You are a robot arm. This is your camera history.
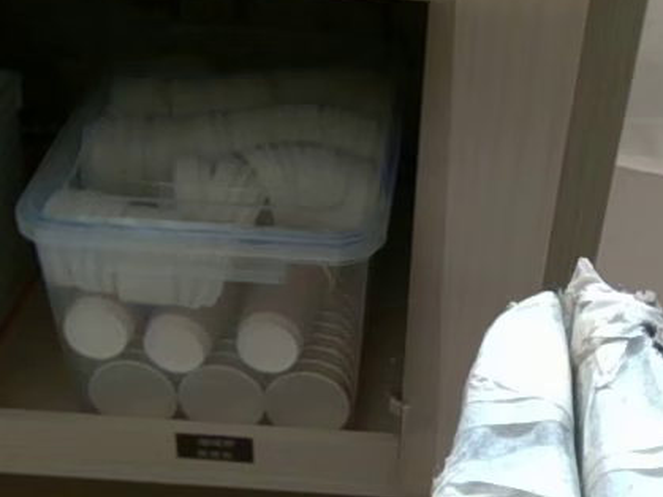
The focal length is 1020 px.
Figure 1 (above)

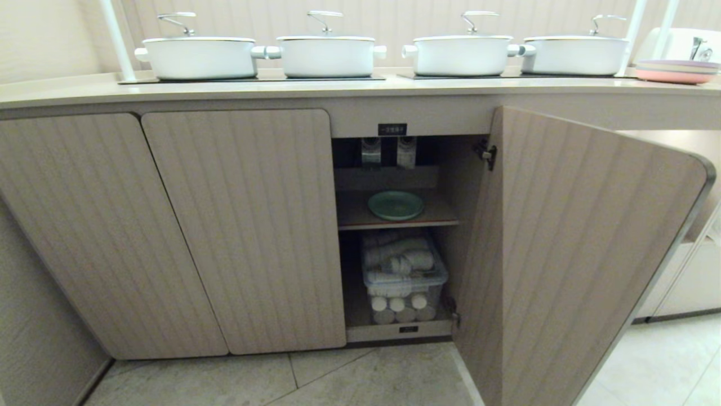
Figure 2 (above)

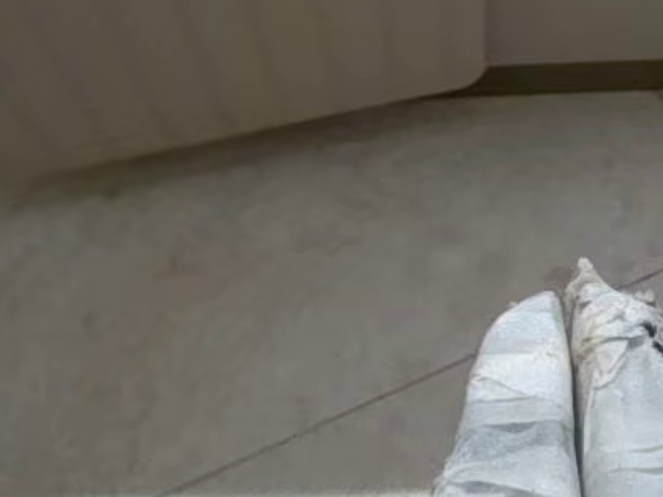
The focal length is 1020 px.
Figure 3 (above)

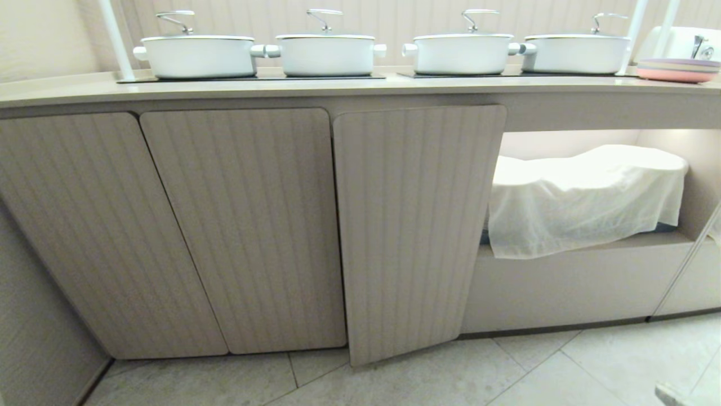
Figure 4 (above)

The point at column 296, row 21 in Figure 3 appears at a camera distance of 82.3 cm.
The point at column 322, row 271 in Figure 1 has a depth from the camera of 86.5 cm.
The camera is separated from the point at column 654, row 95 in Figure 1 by 74.4 cm.
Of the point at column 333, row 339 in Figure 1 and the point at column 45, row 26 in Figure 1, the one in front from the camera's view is the point at column 333, row 339 in Figure 1.
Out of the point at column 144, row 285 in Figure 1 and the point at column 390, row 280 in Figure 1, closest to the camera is the point at column 144, row 285 in Figure 1.
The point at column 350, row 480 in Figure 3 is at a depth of 76.4 cm.
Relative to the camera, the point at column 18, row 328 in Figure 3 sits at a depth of 87.5 cm.
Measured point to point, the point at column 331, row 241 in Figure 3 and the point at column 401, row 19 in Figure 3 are 18.8 cm apart.
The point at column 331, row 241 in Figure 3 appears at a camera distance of 87.1 cm.
